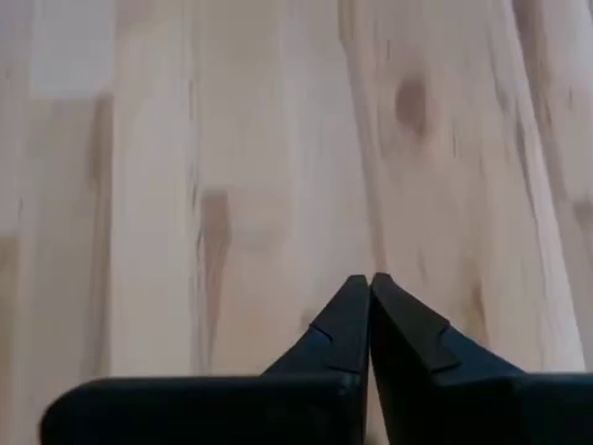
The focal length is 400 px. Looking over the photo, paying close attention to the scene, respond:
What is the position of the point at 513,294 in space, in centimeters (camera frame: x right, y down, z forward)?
(10.5, 3.5, 18.5)

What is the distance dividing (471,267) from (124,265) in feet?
0.550

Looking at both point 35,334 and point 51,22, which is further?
point 51,22

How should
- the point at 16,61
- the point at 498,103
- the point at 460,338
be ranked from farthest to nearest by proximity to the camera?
the point at 16,61
the point at 498,103
the point at 460,338

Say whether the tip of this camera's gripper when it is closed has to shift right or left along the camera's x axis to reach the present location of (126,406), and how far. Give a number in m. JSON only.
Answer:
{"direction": "left", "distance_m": 0.035}

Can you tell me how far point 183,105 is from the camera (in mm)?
215

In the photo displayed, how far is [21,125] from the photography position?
0.218 meters

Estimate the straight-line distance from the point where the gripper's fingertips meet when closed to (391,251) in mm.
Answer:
89

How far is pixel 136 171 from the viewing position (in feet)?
0.687

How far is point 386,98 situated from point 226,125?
8.4 centimetres

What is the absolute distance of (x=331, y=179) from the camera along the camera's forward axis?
7.95 inches

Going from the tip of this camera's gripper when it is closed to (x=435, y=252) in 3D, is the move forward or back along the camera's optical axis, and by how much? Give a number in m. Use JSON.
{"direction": "forward", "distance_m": 0.084}

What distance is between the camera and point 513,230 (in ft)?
0.626

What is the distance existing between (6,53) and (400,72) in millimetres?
210

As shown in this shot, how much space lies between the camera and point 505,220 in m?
0.192

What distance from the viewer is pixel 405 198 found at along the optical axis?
198mm

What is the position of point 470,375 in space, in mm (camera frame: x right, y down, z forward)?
(25, 22, 55)

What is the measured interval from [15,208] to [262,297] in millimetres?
130

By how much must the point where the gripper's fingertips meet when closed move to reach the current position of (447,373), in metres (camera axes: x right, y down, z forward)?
(0.001, 0.003, -0.052)

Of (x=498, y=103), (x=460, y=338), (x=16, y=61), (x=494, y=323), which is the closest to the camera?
(x=460, y=338)

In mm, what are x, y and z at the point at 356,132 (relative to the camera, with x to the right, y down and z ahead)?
(31, -46, 206)

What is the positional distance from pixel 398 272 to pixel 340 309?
11.9cm

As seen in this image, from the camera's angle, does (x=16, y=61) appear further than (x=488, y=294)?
Yes

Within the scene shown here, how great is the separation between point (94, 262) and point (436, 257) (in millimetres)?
165

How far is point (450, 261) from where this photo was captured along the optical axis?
19.0 centimetres

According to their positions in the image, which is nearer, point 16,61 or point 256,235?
point 256,235

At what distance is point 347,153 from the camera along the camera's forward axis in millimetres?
204
